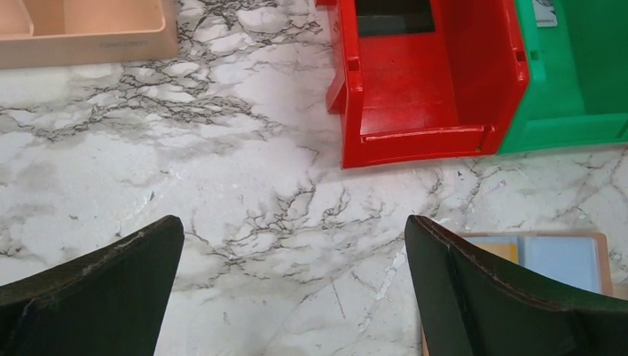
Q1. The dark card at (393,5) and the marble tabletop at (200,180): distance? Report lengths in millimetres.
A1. I get 216 millimetres.

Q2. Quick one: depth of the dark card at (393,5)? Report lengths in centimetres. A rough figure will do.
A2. 32 centimetres from the camera.

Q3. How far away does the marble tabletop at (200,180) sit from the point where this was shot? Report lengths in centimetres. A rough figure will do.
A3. Its depth is about 29 centimetres.

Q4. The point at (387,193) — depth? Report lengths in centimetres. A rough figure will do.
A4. Looks like 30 centimetres.

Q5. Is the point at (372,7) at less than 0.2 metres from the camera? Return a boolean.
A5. false

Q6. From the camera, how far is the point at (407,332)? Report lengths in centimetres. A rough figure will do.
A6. Roughly 29 centimetres from the viewpoint.

